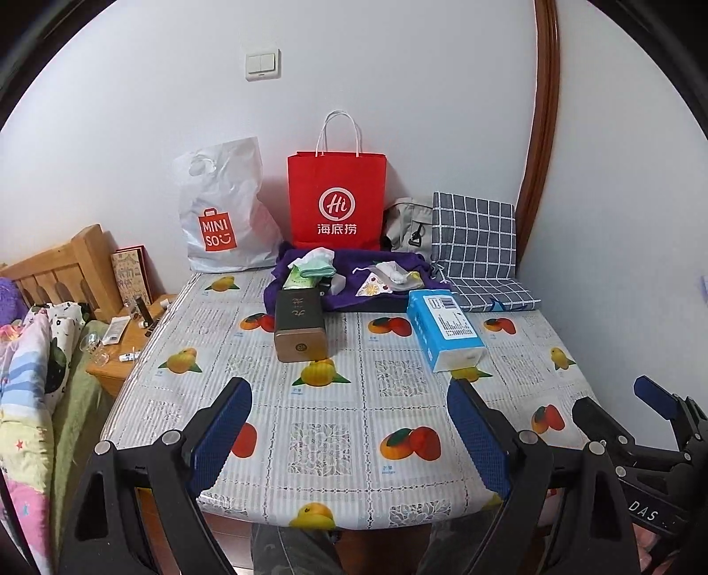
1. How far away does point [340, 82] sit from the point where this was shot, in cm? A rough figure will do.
The depth is 51cm.
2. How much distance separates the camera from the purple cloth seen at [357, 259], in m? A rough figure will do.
0.68m or so.
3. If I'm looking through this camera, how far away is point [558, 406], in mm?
Somewhere near 353mm.
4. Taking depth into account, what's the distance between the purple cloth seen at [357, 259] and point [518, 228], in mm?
It comes to 574mm.
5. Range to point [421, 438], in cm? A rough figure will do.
Roughly 33cm.
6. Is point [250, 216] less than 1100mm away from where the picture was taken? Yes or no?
yes
